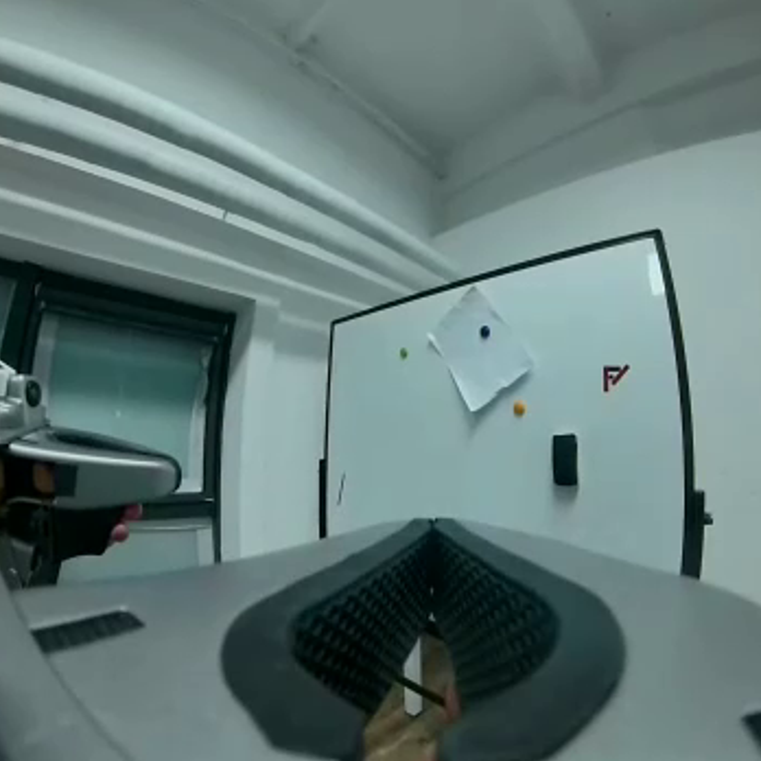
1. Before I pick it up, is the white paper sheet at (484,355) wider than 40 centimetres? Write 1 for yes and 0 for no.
0
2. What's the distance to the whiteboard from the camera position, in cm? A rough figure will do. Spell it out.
Sixty-eight centimetres.
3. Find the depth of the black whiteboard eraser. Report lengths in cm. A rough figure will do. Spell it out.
Sixty-nine centimetres.
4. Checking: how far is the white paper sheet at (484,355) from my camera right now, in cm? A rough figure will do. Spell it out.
Eighty-nine centimetres.
